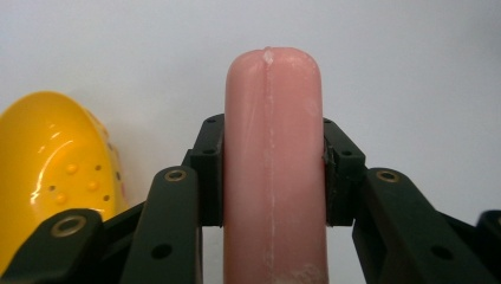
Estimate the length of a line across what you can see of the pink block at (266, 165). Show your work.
Physical size ≈ 3.1 cm
Endpoints: (225, 165), (323, 165)
Size in the image = 323 - 225 = 98 px
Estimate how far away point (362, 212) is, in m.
0.077
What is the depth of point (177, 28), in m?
0.267
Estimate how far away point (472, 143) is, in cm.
24.2
